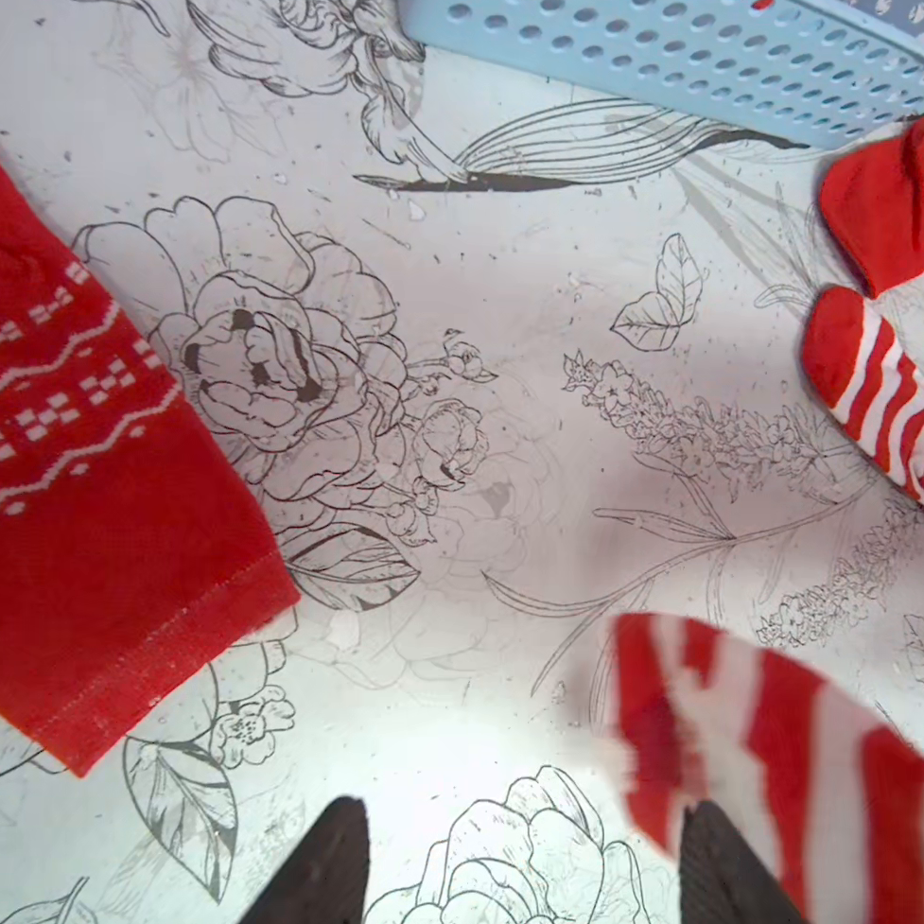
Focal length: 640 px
Looking down the gripper's axis, how far ahead of the tips is the basket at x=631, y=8? Report lengths in inches.

8.2 inches

Compute the up-down displacement of the basket from the gripper's pointing axis in the gripper's frame. Report lengths in inches.

up: 4.9 inches

How far left or right of the fingertips is the basket? Report lengths in inches.

right: 1.5 inches

